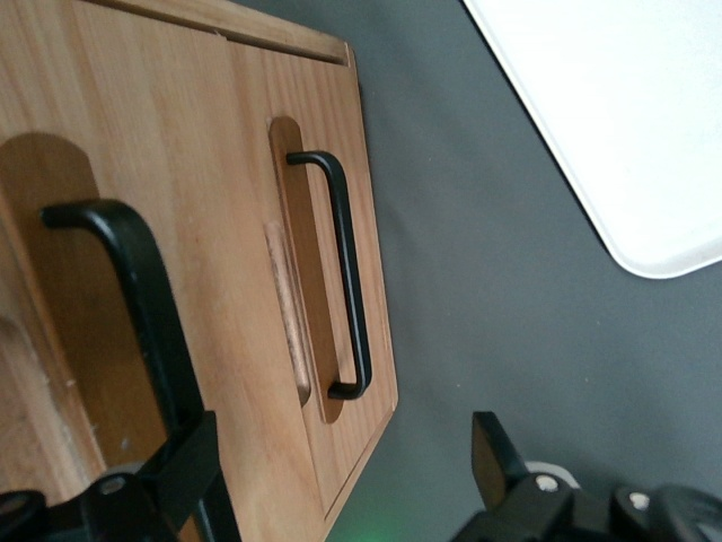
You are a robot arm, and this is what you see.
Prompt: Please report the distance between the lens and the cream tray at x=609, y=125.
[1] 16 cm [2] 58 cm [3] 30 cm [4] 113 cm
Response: 3

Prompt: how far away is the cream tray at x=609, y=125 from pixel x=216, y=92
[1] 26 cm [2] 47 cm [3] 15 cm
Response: 1

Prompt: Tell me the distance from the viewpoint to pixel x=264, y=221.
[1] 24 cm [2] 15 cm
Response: 1

